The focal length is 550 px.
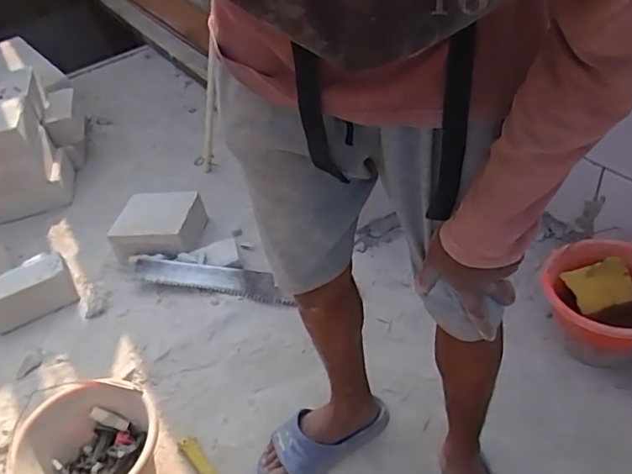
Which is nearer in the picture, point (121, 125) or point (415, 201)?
point (415, 201)

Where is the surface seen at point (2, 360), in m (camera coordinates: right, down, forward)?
(-0.686, 0.269, 1.226)

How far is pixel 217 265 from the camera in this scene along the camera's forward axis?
4.406 ft

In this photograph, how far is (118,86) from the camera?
2.136m

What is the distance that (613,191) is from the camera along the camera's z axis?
109.0 centimetres

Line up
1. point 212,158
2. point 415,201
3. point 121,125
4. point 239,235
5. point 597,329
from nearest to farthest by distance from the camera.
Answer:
point 415,201 < point 597,329 < point 239,235 < point 212,158 < point 121,125

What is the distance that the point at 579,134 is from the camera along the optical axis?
41.7 centimetres

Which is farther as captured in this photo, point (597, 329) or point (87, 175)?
point (87, 175)

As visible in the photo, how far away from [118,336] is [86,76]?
1.305 m

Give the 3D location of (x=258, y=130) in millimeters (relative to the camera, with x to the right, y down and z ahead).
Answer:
(-61, -114, 590)

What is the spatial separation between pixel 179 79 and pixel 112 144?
1.285ft

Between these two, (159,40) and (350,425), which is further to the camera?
(159,40)

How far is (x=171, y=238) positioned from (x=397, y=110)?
986 millimetres

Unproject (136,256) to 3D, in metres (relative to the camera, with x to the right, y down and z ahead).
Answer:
(-0.450, 0.049, 1.396)

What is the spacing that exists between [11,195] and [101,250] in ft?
1.002

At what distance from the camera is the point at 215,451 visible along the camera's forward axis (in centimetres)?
104.6

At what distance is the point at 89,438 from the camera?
1.035m

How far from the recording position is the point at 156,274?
4.410 feet

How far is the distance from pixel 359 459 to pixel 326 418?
10.1cm

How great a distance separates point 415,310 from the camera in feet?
3.998

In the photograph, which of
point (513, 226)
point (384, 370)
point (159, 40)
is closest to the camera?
point (513, 226)

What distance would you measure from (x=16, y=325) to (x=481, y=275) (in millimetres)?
1151

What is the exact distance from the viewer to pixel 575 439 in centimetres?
93.7
